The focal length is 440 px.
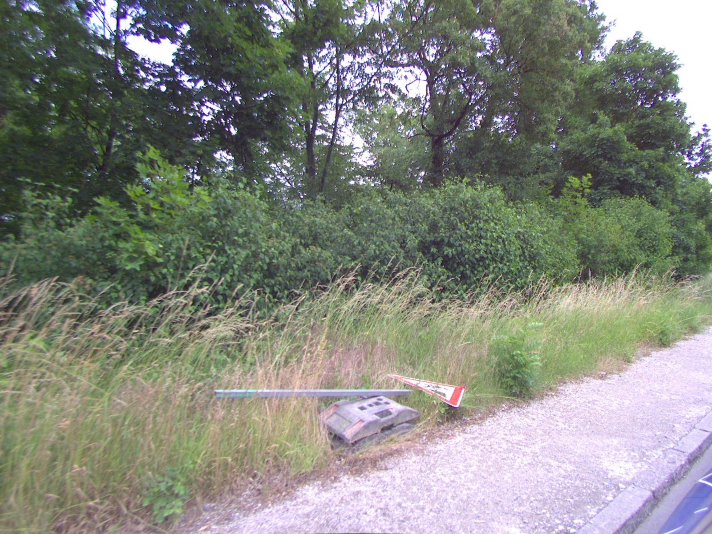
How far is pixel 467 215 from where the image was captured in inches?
272

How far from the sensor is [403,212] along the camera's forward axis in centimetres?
702

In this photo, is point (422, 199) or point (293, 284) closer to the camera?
point (293, 284)

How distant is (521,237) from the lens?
26.3 ft

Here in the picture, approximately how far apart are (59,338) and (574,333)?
600 cm

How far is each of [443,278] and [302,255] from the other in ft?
7.53

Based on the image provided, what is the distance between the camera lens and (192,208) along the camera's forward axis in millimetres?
4118

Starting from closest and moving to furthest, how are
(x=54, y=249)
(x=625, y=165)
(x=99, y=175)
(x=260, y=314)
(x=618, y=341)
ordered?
(x=54, y=249)
(x=260, y=314)
(x=618, y=341)
(x=99, y=175)
(x=625, y=165)

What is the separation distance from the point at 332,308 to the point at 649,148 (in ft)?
56.1

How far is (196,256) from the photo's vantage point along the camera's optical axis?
503cm

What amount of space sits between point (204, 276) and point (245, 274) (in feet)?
1.34

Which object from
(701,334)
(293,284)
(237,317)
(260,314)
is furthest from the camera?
(701,334)

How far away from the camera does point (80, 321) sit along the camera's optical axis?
13.4 feet

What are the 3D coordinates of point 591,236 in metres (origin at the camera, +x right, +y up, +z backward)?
(5.95, 0.75, -11.11)

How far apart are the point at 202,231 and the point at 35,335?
1698mm

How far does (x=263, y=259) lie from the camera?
15.8ft

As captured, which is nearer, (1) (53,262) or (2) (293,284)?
(1) (53,262)

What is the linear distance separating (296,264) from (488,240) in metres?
3.22

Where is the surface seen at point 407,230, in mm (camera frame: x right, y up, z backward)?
(760, 518, -6435)

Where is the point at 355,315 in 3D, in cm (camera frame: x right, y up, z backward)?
(-1, -53, -501)

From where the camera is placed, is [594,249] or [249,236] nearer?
[249,236]

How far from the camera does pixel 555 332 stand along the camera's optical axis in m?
6.06

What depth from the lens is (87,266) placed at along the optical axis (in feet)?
14.5
